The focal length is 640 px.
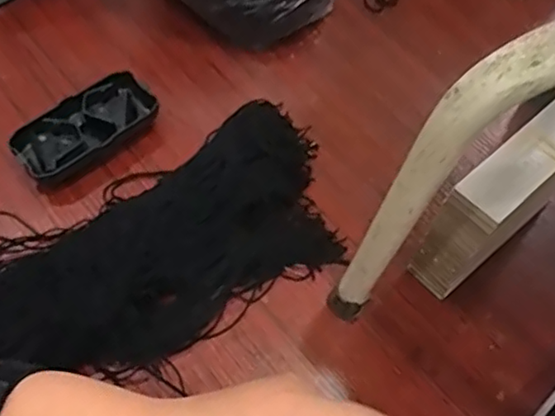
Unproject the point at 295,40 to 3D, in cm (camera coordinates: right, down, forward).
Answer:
(1.5, -14.7, 56.6)

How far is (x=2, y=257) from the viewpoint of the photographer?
17.50 inches

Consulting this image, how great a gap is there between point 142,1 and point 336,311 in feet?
1.070

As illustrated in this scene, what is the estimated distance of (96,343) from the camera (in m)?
0.401

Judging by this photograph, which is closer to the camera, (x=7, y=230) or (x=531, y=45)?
(x=531, y=45)

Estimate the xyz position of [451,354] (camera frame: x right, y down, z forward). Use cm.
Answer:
(11.5, 9.7, 43.4)

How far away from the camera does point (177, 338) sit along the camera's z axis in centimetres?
42.1

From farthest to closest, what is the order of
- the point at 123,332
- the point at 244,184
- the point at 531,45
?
the point at 244,184, the point at 123,332, the point at 531,45

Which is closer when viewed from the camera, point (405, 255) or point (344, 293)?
point (344, 293)

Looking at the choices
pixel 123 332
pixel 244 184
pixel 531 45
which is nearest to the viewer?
pixel 531 45

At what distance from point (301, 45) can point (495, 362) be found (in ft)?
1.001

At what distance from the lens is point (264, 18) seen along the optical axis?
1.727 ft

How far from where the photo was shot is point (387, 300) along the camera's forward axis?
0.448m

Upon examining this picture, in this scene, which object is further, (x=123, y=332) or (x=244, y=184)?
(x=244, y=184)

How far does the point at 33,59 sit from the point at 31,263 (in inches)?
8.10

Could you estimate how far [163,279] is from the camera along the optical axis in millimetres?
423

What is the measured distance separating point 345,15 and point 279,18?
85 mm

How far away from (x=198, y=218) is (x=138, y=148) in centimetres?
10.1

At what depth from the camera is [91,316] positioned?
0.402 meters

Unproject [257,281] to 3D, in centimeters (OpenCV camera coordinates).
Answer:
(-1.4, 5.0, 44.5)

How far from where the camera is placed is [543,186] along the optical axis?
0.381 m

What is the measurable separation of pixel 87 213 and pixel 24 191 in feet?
0.181

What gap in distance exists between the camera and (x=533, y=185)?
374 millimetres
